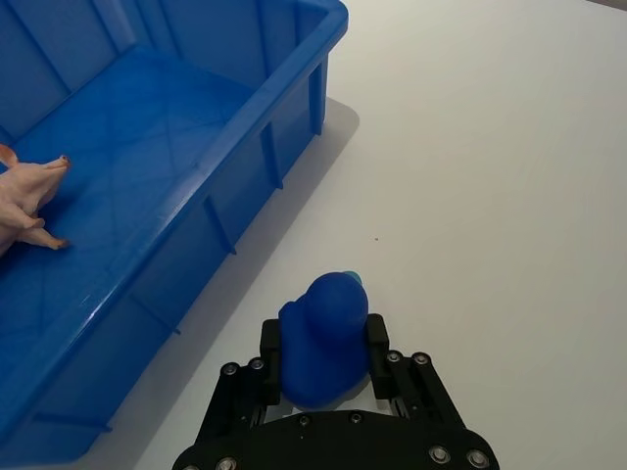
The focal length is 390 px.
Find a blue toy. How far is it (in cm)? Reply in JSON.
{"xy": [323, 334], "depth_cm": 14.6}
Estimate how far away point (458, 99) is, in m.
0.27
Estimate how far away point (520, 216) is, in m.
0.22
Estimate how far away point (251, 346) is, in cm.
18.2
